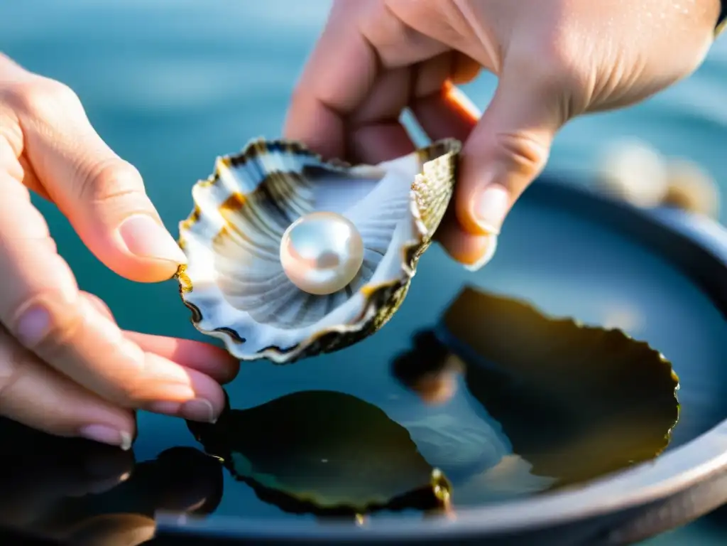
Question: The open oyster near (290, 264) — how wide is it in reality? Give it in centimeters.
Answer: roughly 6.0cm

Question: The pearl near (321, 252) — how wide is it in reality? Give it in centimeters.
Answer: roughly 2.2cm

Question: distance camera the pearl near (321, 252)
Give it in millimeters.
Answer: 304mm from the camera.

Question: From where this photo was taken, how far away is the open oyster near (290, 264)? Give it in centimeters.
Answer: The camera is 30.8cm from the open oyster near (290, 264).

